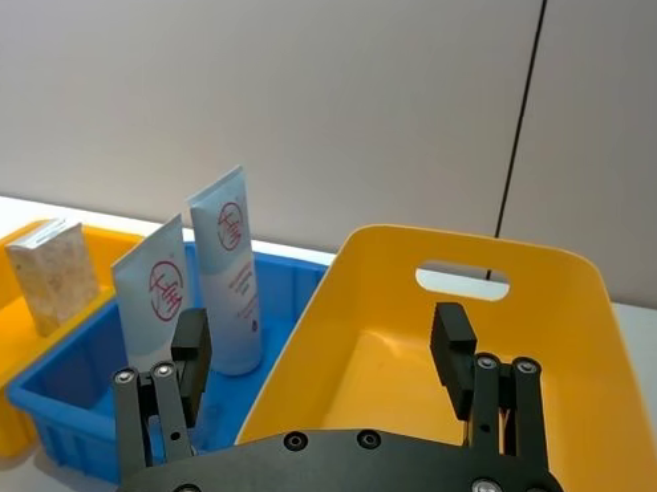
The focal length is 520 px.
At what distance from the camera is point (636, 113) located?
51.8 centimetres

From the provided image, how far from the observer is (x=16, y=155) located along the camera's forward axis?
0.766m

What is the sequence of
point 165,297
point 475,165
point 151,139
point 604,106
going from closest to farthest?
point 165,297
point 604,106
point 475,165
point 151,139

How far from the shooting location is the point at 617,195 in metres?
0.560

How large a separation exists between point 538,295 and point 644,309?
0.740 feet

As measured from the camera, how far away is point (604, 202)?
56.7 cm

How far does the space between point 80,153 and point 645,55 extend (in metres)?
0.685

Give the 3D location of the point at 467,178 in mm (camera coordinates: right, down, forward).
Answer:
(154, -75, 591)

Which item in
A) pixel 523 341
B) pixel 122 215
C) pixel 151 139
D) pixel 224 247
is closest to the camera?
pixel 224 247

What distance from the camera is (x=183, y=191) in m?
0.705

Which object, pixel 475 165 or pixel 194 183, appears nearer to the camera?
pixel 475 165

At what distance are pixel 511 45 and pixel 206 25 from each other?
1.073ft

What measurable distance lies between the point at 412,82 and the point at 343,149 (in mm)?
107

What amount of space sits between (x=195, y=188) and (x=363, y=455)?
62.5cm

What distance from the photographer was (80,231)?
0.481 m

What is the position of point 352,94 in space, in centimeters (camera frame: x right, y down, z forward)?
(2.6, -16.6, 58.0)

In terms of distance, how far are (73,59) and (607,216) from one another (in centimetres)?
66.7

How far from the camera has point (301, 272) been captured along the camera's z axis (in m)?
0.499

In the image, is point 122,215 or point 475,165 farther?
point 122,215

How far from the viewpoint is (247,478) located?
109 mm

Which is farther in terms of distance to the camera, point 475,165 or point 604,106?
point 475,165

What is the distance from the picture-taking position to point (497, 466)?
11.3cm

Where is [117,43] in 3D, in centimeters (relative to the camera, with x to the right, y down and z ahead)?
(-25.8, -24.9, 63.0)
